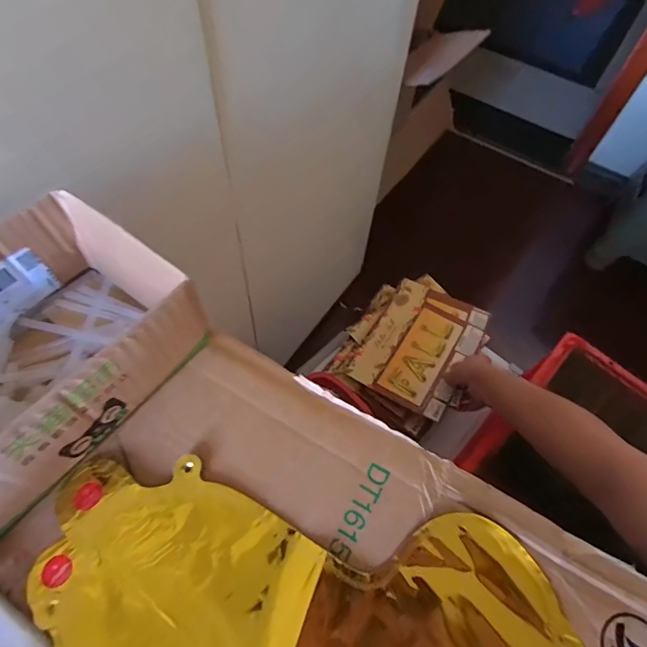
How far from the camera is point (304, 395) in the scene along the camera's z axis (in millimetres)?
295

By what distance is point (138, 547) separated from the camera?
237 millimetres

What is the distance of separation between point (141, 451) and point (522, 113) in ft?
7.825

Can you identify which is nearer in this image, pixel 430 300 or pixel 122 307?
pixel 122 307

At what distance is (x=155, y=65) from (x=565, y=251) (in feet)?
4.733

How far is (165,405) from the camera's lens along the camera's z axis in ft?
0.950

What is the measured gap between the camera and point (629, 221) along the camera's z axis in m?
1.516

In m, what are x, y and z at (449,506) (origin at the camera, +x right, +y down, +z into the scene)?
(0.077, 0.111, 0.260)

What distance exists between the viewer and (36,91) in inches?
22.58

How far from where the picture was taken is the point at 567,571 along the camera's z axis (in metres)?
0.248

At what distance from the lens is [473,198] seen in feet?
5.229

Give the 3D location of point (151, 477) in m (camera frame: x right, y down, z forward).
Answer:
(-0.104, 0.093, 0.258)

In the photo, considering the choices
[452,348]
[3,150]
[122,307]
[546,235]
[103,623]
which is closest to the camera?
[103,623]

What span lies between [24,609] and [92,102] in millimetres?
633

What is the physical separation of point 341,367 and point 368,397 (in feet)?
0.212

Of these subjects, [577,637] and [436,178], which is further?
[436,178]

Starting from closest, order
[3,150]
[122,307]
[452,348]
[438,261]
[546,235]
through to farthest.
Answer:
[122,307] < [3,150] < [452,348] < [546,235] < [438,261]

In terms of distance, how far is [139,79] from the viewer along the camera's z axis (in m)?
0.625

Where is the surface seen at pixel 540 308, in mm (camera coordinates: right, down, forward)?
(854, -59, 1669)

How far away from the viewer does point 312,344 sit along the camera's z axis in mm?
1214

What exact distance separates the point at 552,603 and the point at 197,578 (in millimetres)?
197

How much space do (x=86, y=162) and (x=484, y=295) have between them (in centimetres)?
152.1

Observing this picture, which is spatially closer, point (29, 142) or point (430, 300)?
point (29, 142)
